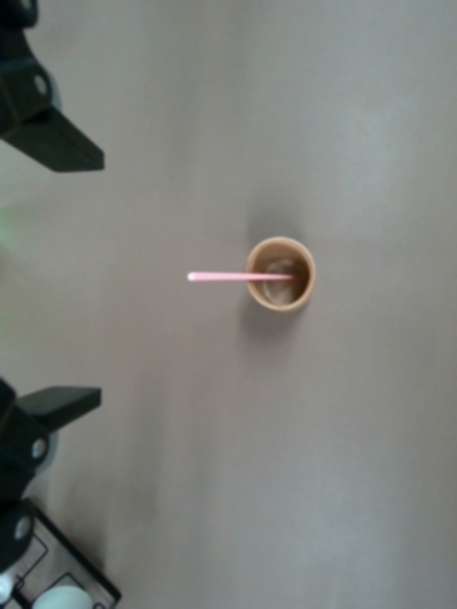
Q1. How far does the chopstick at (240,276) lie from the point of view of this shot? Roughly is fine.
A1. I'd say 418 mm.

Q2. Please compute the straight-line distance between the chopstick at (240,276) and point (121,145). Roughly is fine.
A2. Somewhere around 358 mm.

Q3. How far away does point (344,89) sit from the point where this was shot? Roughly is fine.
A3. Somewhere near 535 mm.

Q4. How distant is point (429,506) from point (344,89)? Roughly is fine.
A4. Straight line: 595 mm.

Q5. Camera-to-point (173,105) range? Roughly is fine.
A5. 592 mm, roughly.

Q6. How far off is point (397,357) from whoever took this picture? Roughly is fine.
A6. 501 mm or so.

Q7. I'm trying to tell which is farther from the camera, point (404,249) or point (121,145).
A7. Looks like point (121,145).

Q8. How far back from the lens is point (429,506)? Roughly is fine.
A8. Roughly 483 mm from the viewpoint.

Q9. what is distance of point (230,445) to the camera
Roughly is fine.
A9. It's 544 mm away.

